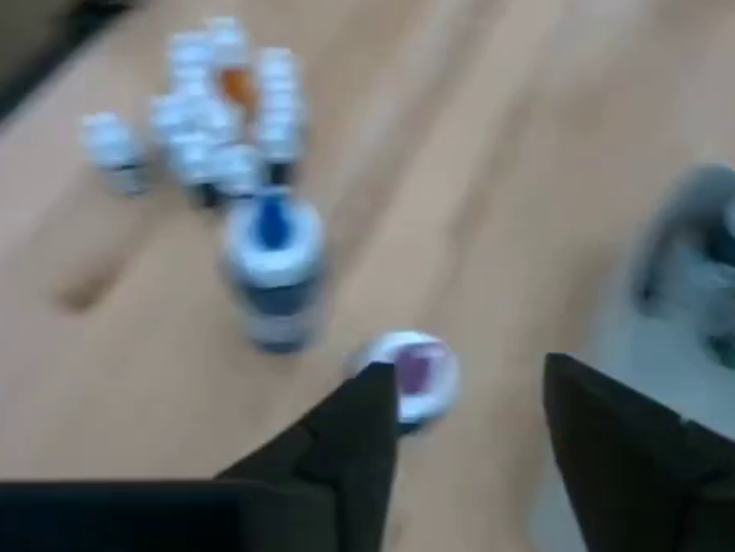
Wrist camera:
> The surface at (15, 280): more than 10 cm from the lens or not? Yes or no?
yes
